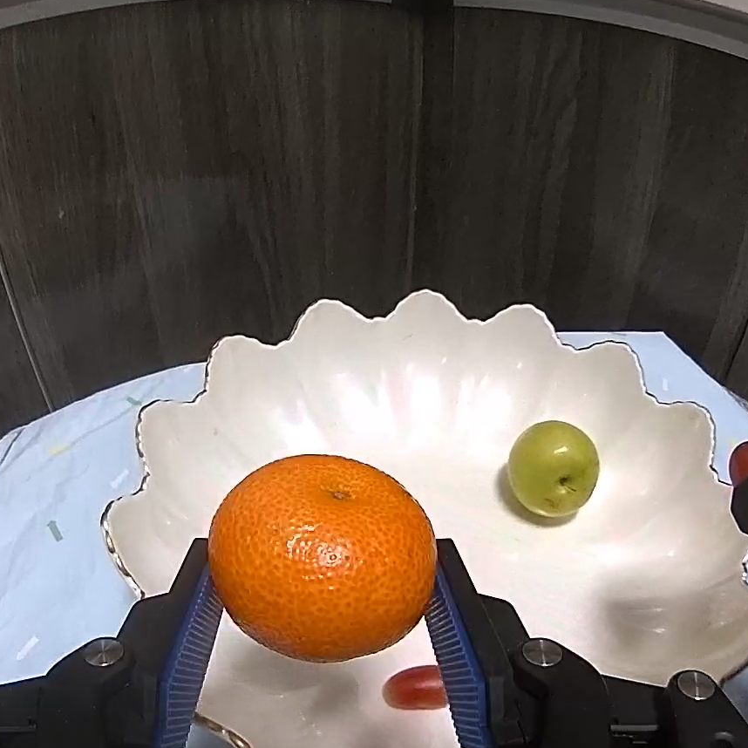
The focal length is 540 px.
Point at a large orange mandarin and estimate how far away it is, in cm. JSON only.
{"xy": [320, 552], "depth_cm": 9.1}
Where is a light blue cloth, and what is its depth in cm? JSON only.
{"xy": [24, 583], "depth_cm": 23.4}
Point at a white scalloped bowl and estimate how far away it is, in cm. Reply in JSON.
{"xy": [426, 394], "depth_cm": 31.1}
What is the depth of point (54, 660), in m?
0.204
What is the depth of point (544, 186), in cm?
45.2
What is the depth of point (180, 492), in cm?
23.1
